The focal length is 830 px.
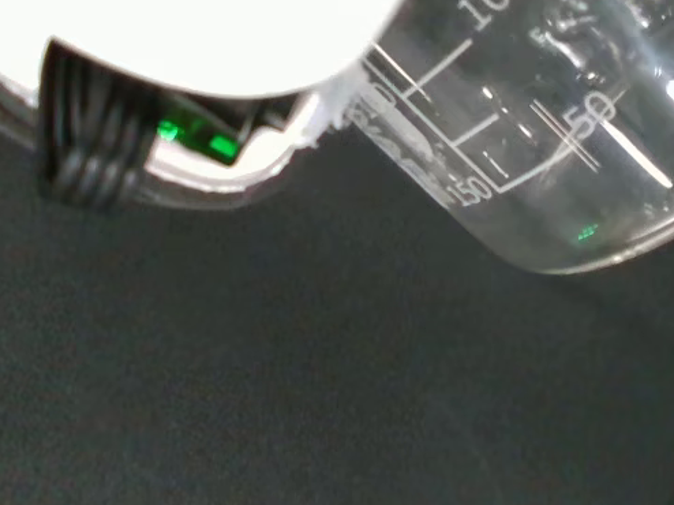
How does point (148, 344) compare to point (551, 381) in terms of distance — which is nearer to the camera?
point (148, 344)

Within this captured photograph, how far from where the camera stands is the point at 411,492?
0.280m

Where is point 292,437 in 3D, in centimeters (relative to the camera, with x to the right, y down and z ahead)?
(-1.4, 5.9, 26.6)

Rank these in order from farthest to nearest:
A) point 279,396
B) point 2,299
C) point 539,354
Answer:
point 539,354, point 279,396, point 2,299

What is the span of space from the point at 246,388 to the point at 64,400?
0.175 feet

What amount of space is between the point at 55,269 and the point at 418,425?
0.127 metres

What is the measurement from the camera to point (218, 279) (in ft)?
0.845

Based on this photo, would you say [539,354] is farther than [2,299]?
Yes

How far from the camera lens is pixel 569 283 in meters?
0.300

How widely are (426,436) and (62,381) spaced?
11.9 cm

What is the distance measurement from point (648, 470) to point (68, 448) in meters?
0.208

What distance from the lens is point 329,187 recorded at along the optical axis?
10.60 inches

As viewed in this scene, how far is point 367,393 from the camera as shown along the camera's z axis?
27.5 centimetres

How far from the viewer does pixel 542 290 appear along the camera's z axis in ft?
0.973

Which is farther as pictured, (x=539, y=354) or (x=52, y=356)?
(x=539, y=354)

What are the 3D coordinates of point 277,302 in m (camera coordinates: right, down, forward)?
(-0.019, 0.016, 0.264)

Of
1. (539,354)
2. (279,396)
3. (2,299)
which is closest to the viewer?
(2,299)

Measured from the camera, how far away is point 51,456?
0.241 m

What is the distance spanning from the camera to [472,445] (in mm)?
288

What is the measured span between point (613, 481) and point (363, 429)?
10.2 cm

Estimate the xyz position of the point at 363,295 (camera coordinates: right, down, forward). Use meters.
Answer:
(0.009, 0.014, 0.274)

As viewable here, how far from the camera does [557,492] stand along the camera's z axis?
300mm

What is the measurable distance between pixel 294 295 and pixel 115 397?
62 millimetres
